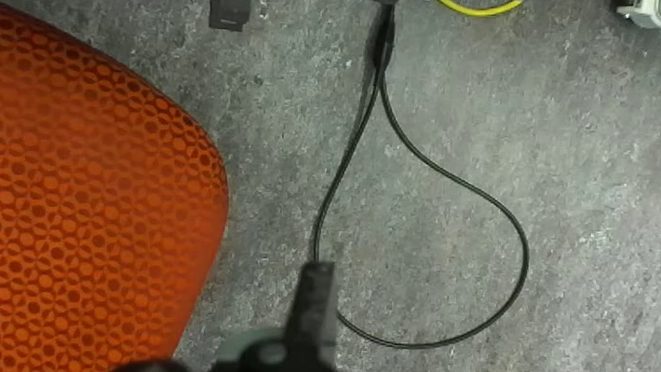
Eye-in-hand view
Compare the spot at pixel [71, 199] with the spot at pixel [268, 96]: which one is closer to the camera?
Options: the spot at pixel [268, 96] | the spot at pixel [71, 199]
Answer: the spot at pixel [71, 199]
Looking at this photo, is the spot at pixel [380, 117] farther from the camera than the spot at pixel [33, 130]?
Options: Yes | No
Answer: Yes
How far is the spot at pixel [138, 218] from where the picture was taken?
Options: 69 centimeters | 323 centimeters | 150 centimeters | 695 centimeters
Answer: 69 centimeters
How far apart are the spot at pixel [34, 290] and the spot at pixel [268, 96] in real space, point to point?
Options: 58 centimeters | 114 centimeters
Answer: 58 centimeters
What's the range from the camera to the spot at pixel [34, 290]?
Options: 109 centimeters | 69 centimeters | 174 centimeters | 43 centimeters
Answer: 69 centimeters
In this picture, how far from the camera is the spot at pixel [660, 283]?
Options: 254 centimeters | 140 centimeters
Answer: 140 centimeters
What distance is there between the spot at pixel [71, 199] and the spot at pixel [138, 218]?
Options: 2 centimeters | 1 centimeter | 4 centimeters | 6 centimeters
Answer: 6 centimeters
